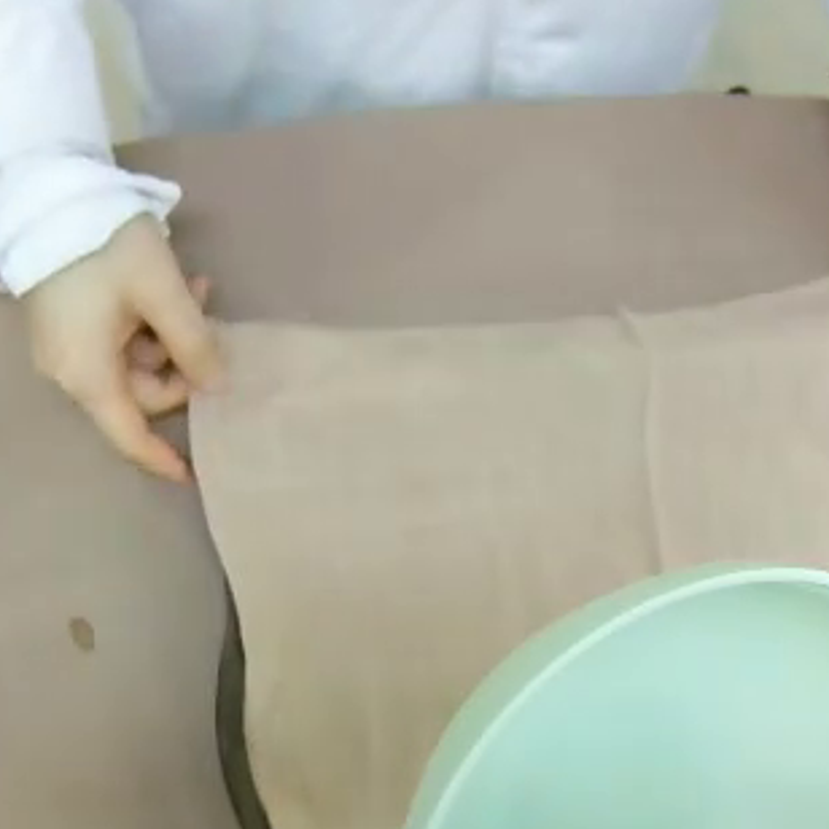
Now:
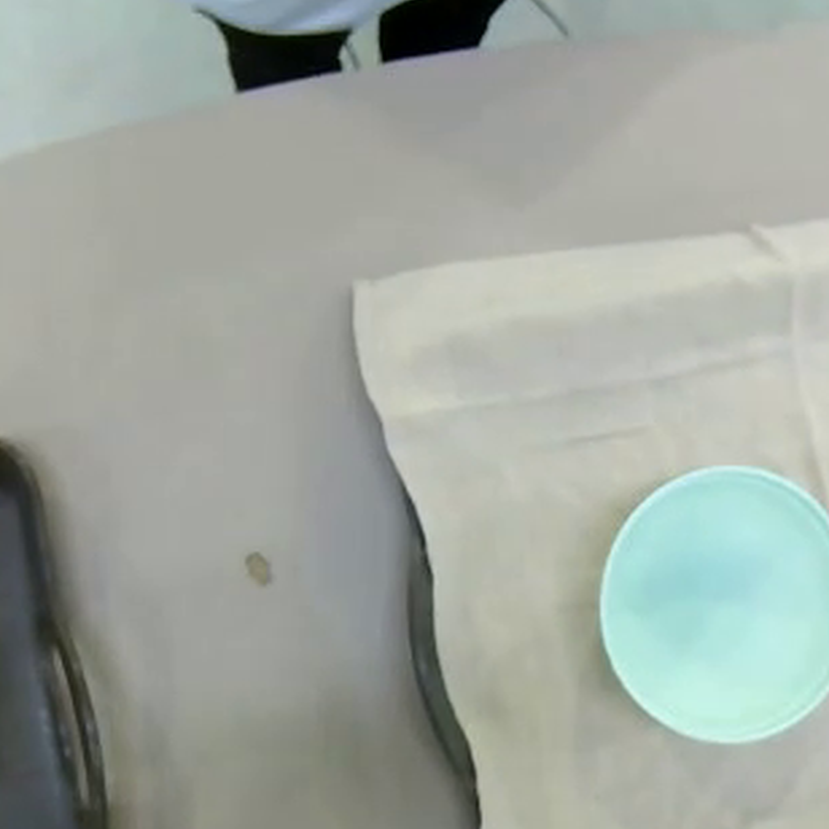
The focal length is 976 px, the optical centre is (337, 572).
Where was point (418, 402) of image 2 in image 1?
[244, 478]
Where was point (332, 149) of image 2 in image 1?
[192, 215]
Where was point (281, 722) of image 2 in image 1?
[94, 786]
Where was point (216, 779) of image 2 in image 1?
out of view
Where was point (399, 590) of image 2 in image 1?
[217, 667]
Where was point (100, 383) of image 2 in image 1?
out of view
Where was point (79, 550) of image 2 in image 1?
out of view
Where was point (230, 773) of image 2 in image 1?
out of view
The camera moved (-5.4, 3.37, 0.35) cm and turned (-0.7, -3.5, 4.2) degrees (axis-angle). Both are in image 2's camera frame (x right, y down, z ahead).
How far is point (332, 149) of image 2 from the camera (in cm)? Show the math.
Match in image 1: (192, 215)
Lens distortion: too large to triangulate
Depth by eye ≈ 45.9 cm
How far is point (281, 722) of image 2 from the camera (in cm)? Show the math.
Match in image 1: (94, 786)
Lens distortion: too large to triangulate
Depth by eye ≈ 45.1 cm
